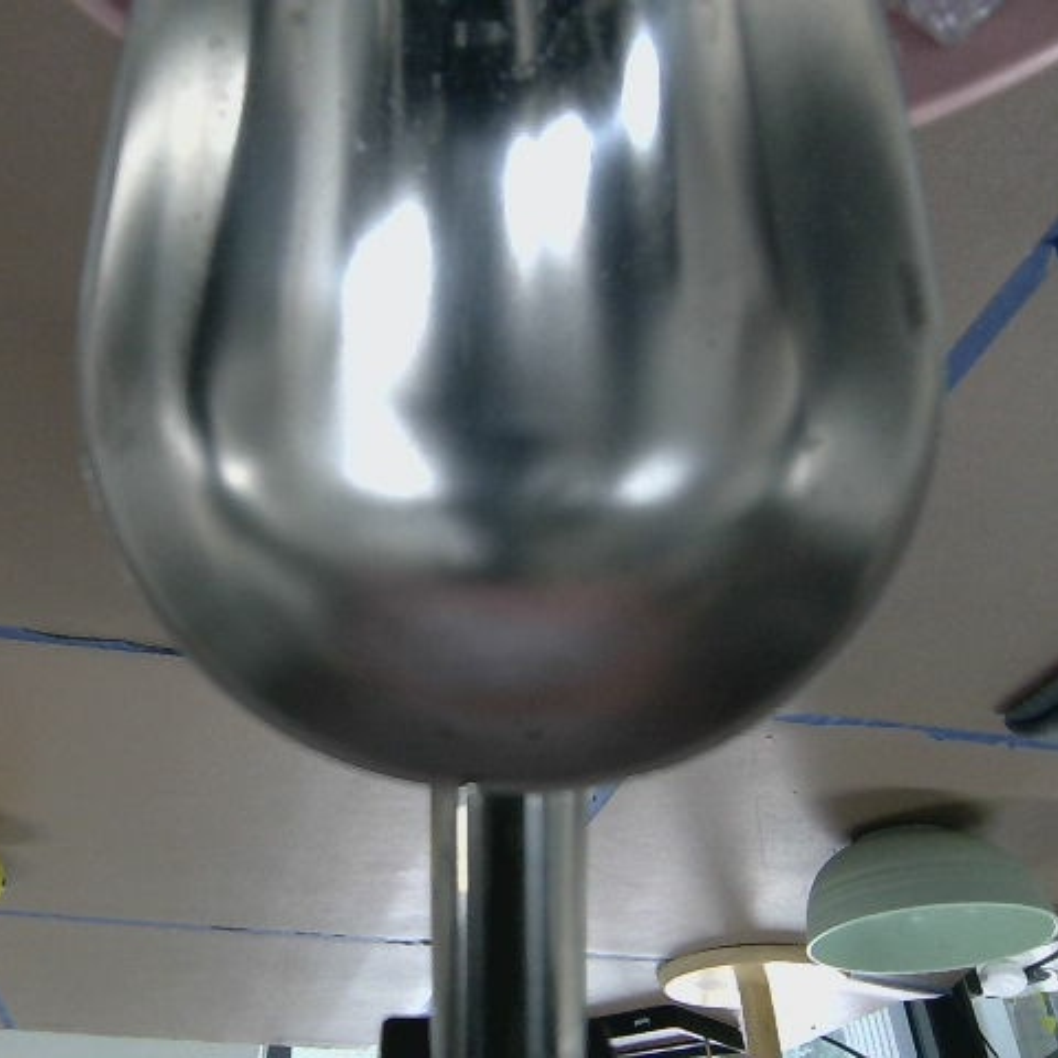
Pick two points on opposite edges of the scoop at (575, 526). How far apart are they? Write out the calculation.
Actual size ~ 7.8 cm
Opposite edges: (115, 526), (907, 526)
Apparent size = 907 - 115 = 792 px
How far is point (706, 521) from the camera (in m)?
0.087
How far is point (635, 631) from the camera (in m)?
0.089
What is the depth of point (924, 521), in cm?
36.9
